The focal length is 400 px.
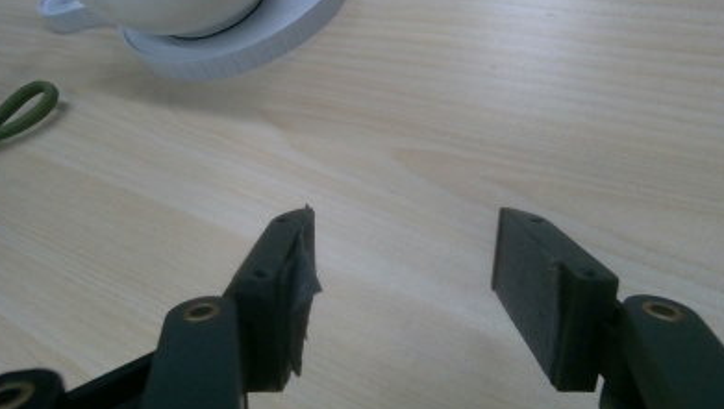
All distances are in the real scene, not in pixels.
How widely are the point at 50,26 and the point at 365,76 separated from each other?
27.6 centimetres

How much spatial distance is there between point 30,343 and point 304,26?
0.218m

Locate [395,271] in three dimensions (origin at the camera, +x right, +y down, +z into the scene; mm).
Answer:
(14, 28, 166)

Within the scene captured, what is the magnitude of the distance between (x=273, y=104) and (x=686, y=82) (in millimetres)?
202

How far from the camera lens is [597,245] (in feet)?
0.499

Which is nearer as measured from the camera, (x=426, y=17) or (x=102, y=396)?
(x=102, y=396)

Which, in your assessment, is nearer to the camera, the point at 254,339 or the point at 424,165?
the point at 254,339

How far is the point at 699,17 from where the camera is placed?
0.631 ft

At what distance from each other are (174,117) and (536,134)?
20.2cm

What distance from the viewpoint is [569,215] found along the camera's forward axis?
16.0 centimetres

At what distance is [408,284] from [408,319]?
1.4 cm

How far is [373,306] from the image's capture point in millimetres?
161

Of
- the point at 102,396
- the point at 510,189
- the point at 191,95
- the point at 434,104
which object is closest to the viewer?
the point at 102,396

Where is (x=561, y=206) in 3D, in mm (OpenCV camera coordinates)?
(82, 1, 163)

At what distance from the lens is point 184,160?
22.4 centimetres

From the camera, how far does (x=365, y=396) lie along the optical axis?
145mm

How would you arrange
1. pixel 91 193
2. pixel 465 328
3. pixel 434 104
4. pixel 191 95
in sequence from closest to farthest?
pixel 465 328, pixel 434 104, pixel 91 193, pixel 191 95

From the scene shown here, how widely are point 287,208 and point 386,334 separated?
3.00 inches

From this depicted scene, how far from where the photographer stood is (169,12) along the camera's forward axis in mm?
213

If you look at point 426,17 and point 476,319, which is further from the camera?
point 426,17

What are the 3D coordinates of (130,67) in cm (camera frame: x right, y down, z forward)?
(-15.9, -9.4, 27.9)

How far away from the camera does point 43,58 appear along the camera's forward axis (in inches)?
12.21

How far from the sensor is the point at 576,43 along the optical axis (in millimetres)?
201
